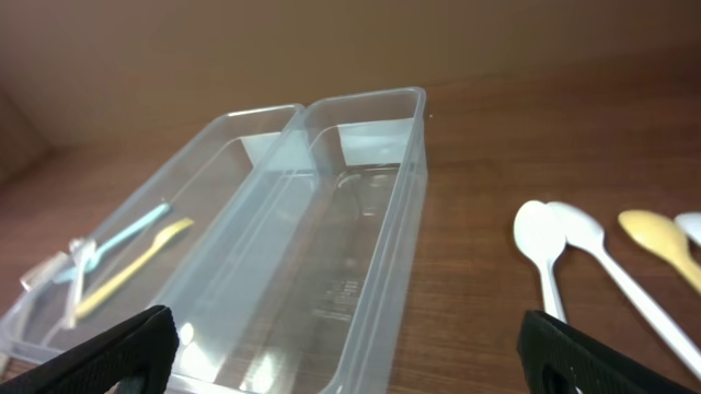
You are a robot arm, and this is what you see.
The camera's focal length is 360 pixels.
Moving sideways, through which edge could the white plastic spoon @ (583, 229) leave the frame only after the longer trip: left or right?
Answer: left
Would pulling the white plastic spoon @ (583, 229) to the left bring it closer to the centre of the photo?
Answer: yes
